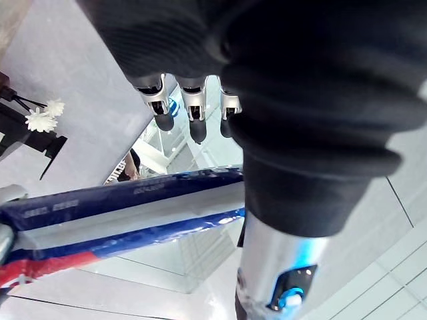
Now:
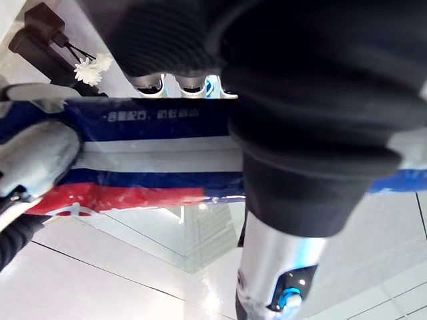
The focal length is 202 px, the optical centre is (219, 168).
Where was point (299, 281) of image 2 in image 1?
moved
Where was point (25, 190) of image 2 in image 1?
out of view
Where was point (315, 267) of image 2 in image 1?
on the gripper
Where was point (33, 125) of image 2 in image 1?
out of view
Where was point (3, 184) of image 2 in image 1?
out of view
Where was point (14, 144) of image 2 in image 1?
out of view
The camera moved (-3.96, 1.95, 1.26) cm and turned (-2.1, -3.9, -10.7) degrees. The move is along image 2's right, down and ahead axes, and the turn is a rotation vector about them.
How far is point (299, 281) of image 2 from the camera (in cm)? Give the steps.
Match in image 1: it moved, so can't triangulate
Depth ~ 7.7 cm
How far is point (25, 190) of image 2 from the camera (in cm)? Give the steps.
Match in image 1: out of view, so can't triangulate
Depth ~ 7.9 cm
